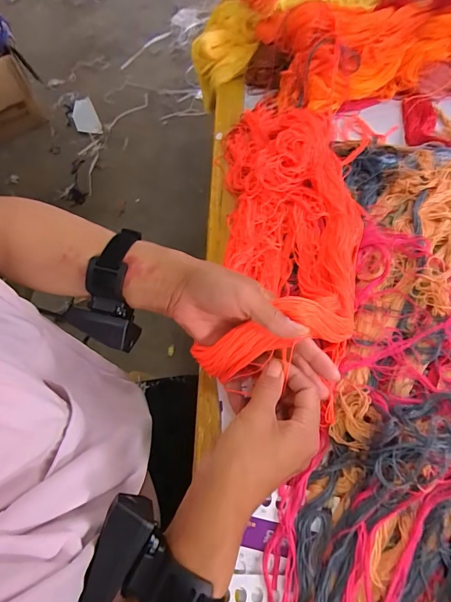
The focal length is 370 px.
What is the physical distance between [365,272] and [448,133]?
0.286 meters

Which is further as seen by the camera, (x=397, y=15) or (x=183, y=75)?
(x=183, y=75)

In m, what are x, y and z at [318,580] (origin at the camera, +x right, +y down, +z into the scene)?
(0.075, 0.226, 0.301)

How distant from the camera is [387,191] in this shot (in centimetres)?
44.3

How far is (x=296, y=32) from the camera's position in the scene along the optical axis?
544 mm

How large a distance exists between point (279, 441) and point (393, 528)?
137mm

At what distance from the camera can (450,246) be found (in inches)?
15.59

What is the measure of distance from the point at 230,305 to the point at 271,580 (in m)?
0.231

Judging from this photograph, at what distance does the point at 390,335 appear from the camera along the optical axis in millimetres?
374

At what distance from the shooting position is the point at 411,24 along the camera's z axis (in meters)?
0.517

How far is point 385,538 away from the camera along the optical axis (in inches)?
12.16

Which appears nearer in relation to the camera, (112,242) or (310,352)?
(310,352)

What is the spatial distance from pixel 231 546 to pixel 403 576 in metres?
0.152

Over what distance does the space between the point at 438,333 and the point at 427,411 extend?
0.077 m

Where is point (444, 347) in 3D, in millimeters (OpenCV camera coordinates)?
(210, 44, 358)

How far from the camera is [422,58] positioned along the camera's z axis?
1.761 ft

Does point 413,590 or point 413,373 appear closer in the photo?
point 413,590

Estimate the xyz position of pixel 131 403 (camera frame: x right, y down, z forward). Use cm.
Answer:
(-11.5, 12.6, 45.9)

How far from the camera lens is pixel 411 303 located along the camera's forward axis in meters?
0.380

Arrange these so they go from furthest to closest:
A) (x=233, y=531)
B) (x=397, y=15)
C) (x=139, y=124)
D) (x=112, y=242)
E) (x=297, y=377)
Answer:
(x=139, y=124), (x=397, y=15), (x=112, y=242), (x=297, y=377), (x=233, y=531)

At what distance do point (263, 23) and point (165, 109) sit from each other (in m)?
1.299

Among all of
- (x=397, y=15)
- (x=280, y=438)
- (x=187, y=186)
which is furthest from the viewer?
(x=187, y=186)

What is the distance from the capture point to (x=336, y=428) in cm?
34.7
